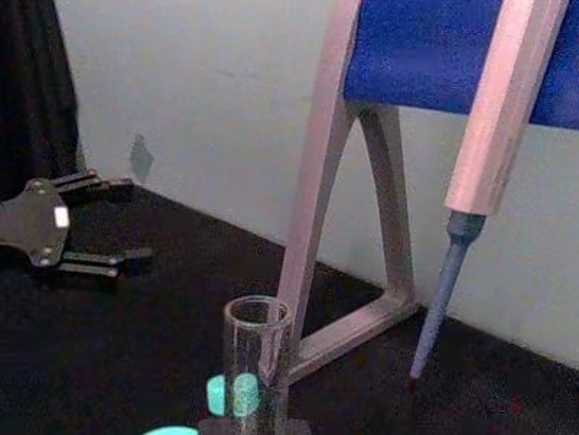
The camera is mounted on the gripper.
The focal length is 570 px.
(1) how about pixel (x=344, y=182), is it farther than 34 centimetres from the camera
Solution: Yes.
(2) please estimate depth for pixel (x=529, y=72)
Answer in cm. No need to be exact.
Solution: 27
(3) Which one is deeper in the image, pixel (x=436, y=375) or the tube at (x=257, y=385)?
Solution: pixel (x=436, y=375)
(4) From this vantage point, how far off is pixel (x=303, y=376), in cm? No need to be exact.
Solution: 43
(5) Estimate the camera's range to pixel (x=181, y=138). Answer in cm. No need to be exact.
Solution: 75
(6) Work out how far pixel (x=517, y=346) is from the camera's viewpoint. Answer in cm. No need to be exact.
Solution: 47
